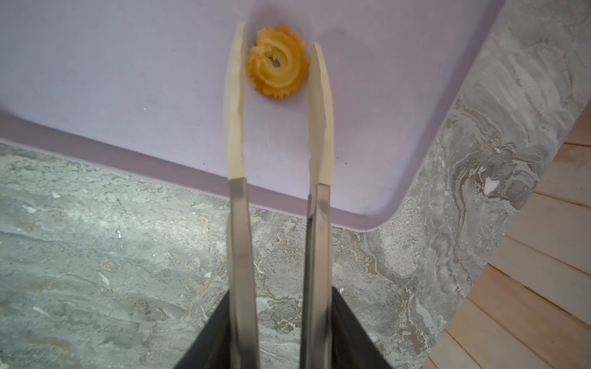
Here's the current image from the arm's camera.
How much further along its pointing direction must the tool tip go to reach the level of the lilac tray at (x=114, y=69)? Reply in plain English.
The lilac tray lies ahead of the gripper tips, along the gripper axis, by 7.6 centimeters.
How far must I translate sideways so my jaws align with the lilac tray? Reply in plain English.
The left/right displacement of the lilac tray relative to the tool tip is 10.7 centimeters to the left.
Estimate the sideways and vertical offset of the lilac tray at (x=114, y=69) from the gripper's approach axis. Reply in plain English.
To line the gripper up with the lilac tray at (x=114, y=69) in its own frame, it should move 10.7 centimeters to the left and 8.9 centimeters up.
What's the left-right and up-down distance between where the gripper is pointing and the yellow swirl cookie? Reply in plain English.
In the wrist camera view, aligning the jaws with the yellow swirl cookie takes a move of 0.9 centimeters to the left and 9.3 centimeters up.
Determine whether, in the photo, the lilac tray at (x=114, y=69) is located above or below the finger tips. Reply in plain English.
The lilac tray at (x=114, y=69) appears above the finger tips in the photo.
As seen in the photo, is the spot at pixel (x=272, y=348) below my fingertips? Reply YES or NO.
YES.
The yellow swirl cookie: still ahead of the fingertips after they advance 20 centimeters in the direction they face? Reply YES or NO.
NO
